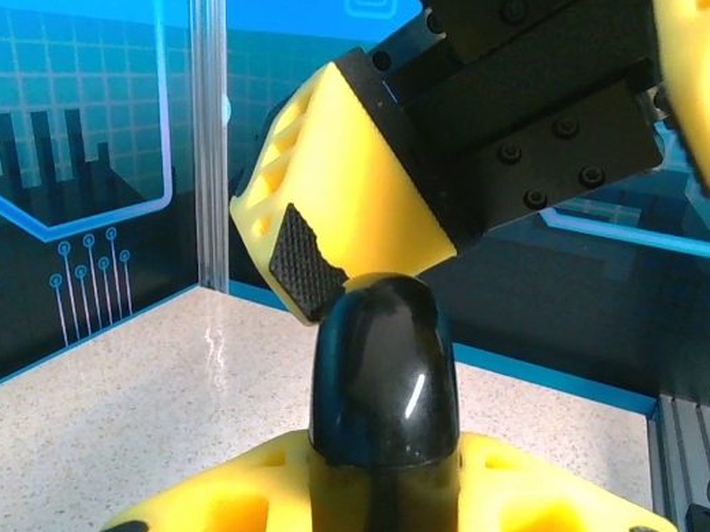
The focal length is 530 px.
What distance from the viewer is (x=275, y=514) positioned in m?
0.063

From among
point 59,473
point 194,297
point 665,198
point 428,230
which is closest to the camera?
point 428,230

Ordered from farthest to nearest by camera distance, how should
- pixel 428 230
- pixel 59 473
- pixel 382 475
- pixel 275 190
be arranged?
pixel 59 473, pixel 428 230, pixel 275 190, pixel 382 475

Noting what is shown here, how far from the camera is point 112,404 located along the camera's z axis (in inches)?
23.90

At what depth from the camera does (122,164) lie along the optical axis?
74.9cm

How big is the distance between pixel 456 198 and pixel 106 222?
70.6 centimetres

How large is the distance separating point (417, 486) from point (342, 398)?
0.013m

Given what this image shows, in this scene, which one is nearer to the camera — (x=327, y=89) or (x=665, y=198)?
(x=327, y=89)

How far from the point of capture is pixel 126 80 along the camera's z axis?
0.722 meters

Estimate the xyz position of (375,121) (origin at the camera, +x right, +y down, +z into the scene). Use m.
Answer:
(0.005, -0.035, 0.129)

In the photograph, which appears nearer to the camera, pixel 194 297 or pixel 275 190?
pixel 275 190

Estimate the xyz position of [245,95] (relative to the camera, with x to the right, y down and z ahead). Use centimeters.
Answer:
(-16.8, -26.4, 83.0)

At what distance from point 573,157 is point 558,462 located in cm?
51.3

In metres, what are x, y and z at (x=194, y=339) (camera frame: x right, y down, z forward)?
(-0.222, 0.103, 0.748)

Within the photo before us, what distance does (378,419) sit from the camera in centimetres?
6.2

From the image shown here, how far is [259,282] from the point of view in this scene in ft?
3.089

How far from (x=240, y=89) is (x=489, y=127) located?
2.492 feet

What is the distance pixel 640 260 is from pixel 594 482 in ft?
0.934

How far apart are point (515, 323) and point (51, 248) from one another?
62.3 centimetres

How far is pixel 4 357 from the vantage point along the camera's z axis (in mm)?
657

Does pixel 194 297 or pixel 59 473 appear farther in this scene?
pixel 194 297

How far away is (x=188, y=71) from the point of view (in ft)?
2.671

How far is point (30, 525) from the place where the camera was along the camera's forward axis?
0.452 m
